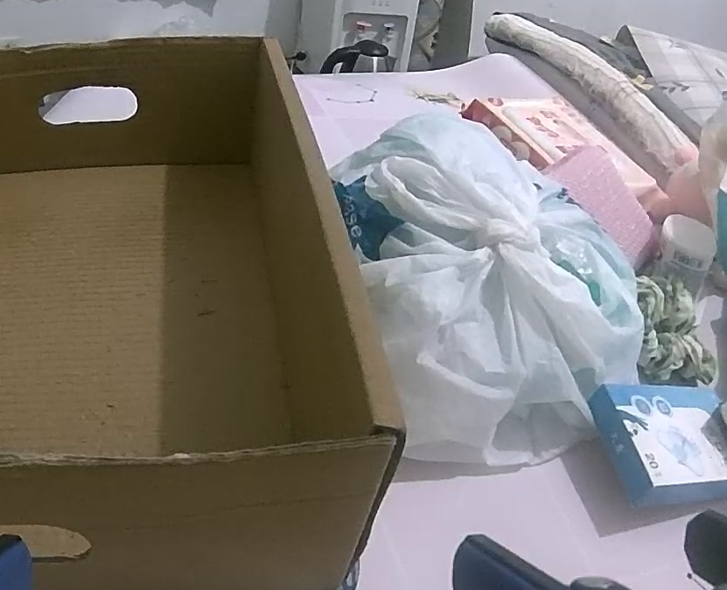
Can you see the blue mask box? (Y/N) Y
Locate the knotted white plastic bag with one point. x=491, y=283
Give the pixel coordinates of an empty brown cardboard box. x=27, y=467
